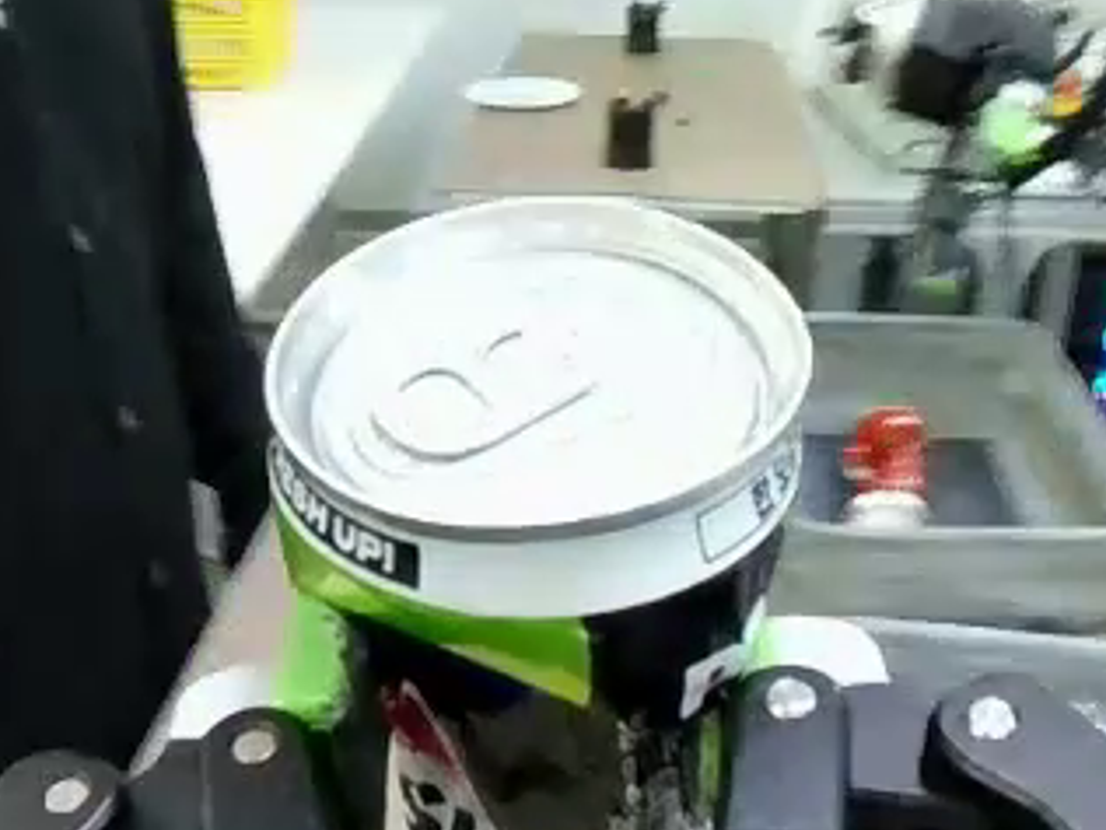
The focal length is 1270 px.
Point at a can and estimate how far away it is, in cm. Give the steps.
Location: (540, 400)
Edge pixels: (306, 598), (764, 598)
Size in the image = 764 - 306 = 458 px
True size ~ 4.2 cm
Distance = focal length * true size / size in the image = 1270 * 4.2 / 458 = 11.6 cm
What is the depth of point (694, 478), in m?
0.100
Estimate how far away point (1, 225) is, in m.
0.600
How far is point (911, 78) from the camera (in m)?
0.679
